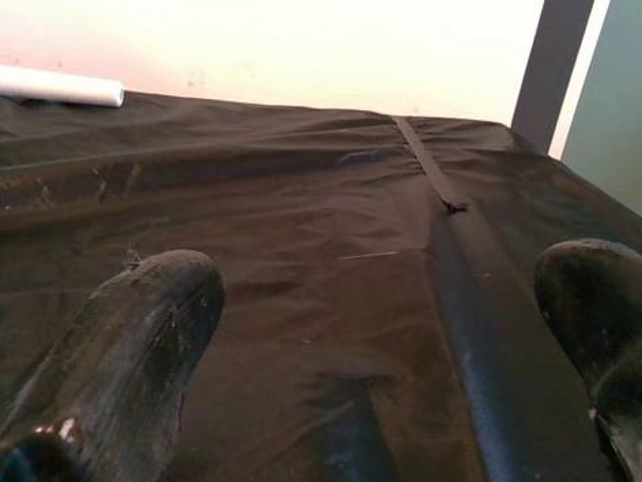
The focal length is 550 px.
1. Which lies at the greater depth: pixel x=225, y=113 or pixel x=612, y=110?
Pixel x=612, y=110
2. I'd like the distance from the camera to pixel x=502, y=0. [cm]
Around 67.4 centimetres
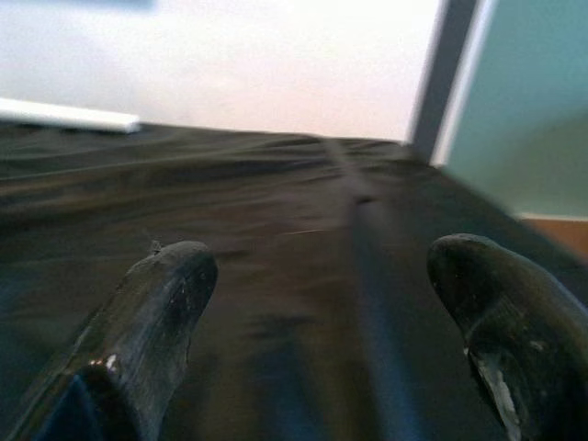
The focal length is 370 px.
3. Which lies at the greater depth: pixel x=257, y=378 or pixel x=469, y=342?
Pixel x=257, y=378
4. I'd like the distance from the camera to pixel x=514, y=169. [cm]
Around 82.5 centimetres
